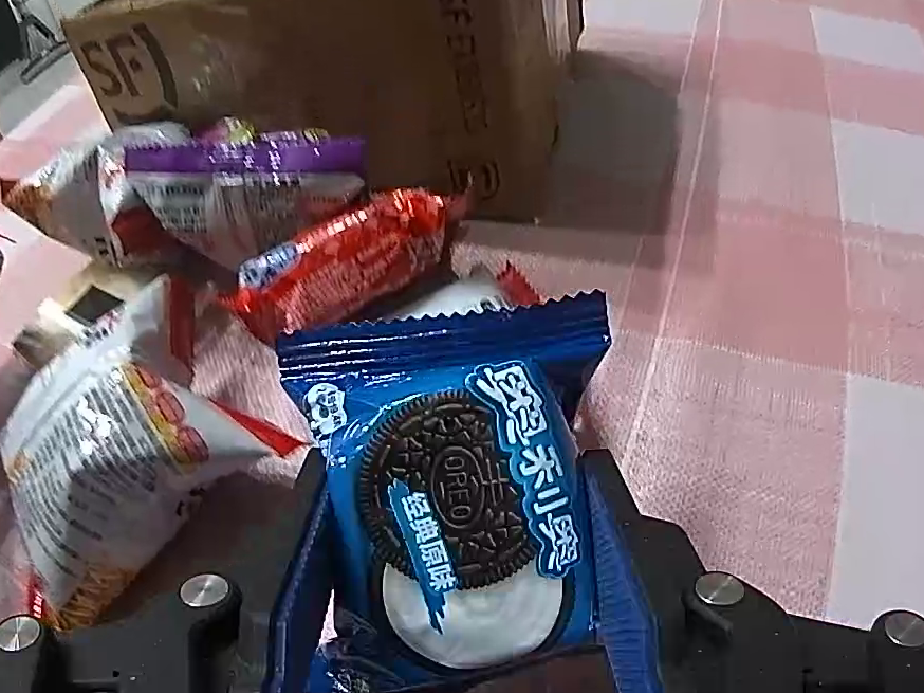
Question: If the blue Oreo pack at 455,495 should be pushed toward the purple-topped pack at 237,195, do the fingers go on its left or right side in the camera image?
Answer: Right

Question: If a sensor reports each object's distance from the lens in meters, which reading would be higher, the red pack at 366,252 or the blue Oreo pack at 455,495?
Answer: The red pack

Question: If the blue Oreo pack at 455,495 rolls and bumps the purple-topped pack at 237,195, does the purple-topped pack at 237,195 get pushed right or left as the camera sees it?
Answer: Left

